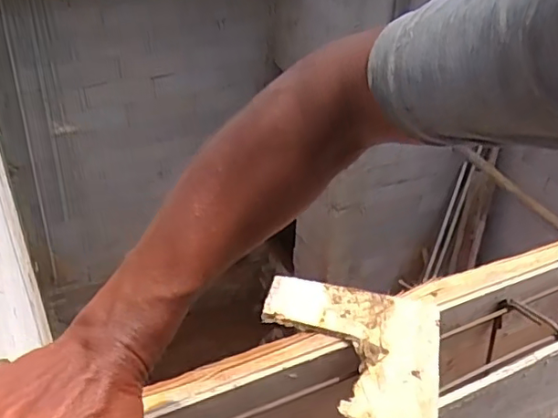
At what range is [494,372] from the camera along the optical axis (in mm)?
596

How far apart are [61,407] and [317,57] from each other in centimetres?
25.2

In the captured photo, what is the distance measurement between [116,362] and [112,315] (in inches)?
1.21

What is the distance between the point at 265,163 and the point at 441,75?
0.112m

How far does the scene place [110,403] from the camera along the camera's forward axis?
0.305 meters

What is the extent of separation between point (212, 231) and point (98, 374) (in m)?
0.105

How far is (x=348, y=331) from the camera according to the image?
0.619 metres

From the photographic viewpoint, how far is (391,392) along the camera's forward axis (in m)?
0.558

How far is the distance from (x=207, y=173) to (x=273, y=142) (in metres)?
0.045

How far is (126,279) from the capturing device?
0.340 m

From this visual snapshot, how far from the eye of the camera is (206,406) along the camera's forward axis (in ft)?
1.816

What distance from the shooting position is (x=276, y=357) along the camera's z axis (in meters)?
0.596

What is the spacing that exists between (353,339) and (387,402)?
0.084m

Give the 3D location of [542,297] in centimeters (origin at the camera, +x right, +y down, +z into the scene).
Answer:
(35.2, 12.0, 74.1)

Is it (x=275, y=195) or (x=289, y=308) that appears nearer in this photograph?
(x=275, y=195)

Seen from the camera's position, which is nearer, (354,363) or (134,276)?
(134,276)

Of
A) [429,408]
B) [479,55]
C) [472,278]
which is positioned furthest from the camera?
[472,278]

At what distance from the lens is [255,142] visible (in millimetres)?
347

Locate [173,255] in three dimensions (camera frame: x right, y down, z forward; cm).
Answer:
(-6.4, 2.8, 34.0)

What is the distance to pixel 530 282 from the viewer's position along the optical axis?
730 millimetres

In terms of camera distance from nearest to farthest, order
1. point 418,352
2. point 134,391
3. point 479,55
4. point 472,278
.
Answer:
point 479,55
point 134,391
point 418,352
point 472,278

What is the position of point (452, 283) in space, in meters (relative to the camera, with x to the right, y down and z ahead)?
(0.221, 0.095, 0.706)

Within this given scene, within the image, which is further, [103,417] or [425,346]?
[425,346]
